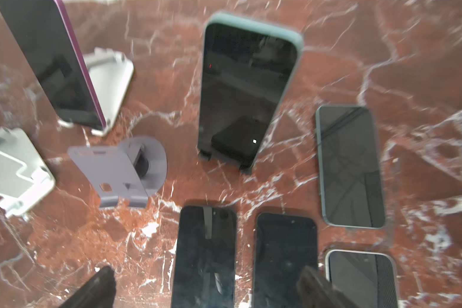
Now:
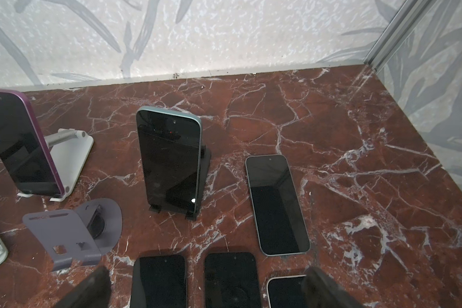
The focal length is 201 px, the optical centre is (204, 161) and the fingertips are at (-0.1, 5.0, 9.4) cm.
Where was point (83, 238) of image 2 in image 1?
[128, 178]
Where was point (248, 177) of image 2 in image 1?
[318, 130]
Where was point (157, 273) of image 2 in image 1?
[204, 224]
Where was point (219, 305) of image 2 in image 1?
[270, 266]
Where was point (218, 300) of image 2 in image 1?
[269, 261]
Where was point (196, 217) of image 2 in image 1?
[251, 170]
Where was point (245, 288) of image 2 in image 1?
[300, 254]
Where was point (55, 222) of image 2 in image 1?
[100, 159]
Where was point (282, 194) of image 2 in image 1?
[358, 157]
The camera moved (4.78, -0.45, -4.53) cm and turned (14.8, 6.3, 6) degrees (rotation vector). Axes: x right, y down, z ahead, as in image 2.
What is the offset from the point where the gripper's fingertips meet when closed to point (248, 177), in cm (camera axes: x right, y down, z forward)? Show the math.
In image 1: (318, 130)
Lens distortion: small
With the camera's turn undone = (318, 130) rotated by (-14.8, -6.3, -6) degrees = (288, 173)
Shift in x = 288 - 248 = 40 px
Pixels from centre = 288 - 204 = 84 px
Depth = (focal length * move right - pixels from centre * move ahead) / shift = (201 * 4.78 - 84 * (-4.53)) / 40 = (960.78 - (-380.52)) / 40 = 1341.3 / 40 = 33.5 cm
Right of the camera: about 7.4 cm
Down from the camera: about 2.5 cm
From the fingertips = (right, down, depth) - fingertips = (7.4, 2.5, 33.5) - (-0.1, 5.0, 9.4) = (7.5, -2.5, 24.1) cm
Would the fingertips close on that exact spot? no
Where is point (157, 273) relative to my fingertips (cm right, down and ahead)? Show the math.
In image 1: (204, 224)
Lens distortion: small
With the camera's turn undone = (204, 224) rotated by (-14.8, -6.3, -6) degrees = (191, 289)
Shift in x = 191 - 157 = 34 px
Pixels from centre = 191 - 204 = -13 px
Depth = (focal length * move right - pixels from centre * move ahead) / shift = (201 * 4.78 - (-13) * (-4.53)) / 34 = (960.78 - 58.89) / 34 = 901.89 / 34 = 26.5 cm
Right of the camera: about -6.2 cm
Down from the camera: about 13.8 cm
From the fingertips = (right, down, depth) - fingertips = (-6.2, 13.8, 26.5) - (-0.1, 5.0, 9.4) = (-6.1, 8.8, 17.1) cm
Would the fingertips close on that exact spot? no
